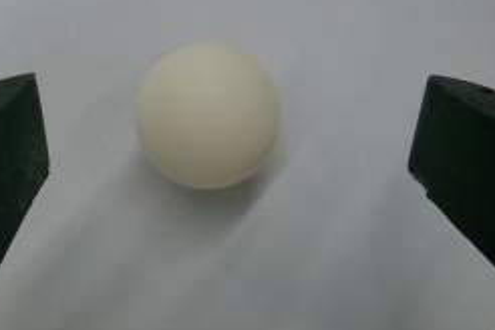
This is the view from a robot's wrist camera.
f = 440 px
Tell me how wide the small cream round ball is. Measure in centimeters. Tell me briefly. The true width of the small cream round ball is 3.8 centimetres.
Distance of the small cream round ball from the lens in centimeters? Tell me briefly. The distance from the camera to the small cream round ball is 10.7 centimetres.
